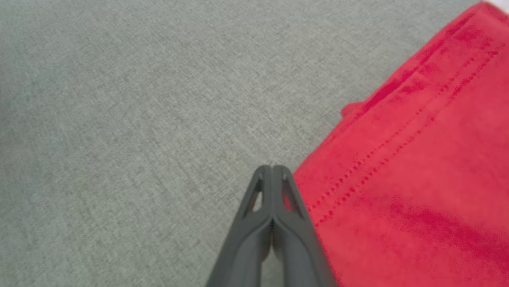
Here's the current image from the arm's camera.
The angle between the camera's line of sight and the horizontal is 58 deg.
